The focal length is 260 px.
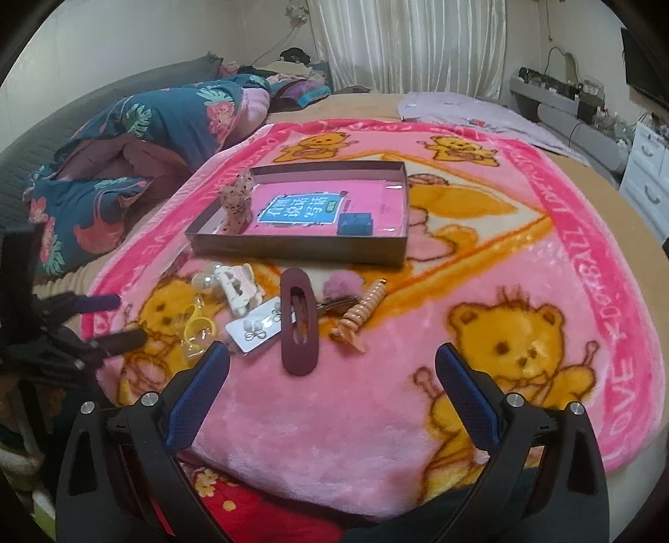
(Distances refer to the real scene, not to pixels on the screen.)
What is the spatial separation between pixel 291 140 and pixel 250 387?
715mm

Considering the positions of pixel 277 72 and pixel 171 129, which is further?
pixel 277 72

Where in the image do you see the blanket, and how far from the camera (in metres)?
(292, 418), 0.183 metres

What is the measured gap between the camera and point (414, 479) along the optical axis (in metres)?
0.143

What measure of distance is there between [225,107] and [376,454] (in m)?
0.850

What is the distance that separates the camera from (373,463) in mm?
156

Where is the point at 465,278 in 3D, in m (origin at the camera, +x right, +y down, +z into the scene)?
(0.146, 0.004, 0.256)

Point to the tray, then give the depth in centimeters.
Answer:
(301, 250), 29.6 centimeters

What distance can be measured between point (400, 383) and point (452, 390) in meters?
0.107

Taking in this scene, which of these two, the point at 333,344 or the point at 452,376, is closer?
the point at 452,376

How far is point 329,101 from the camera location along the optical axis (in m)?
1.245

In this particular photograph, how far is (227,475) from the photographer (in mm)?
182

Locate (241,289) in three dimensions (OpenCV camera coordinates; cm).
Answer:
(-9.1, 1.5, 24.8)

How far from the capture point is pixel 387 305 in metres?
0.243

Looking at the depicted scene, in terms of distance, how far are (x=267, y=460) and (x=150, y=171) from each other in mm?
752

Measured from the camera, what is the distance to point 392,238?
25.8cm

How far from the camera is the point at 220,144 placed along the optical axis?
0.623 metres

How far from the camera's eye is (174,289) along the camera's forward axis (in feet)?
0.969

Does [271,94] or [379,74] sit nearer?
[271,94]
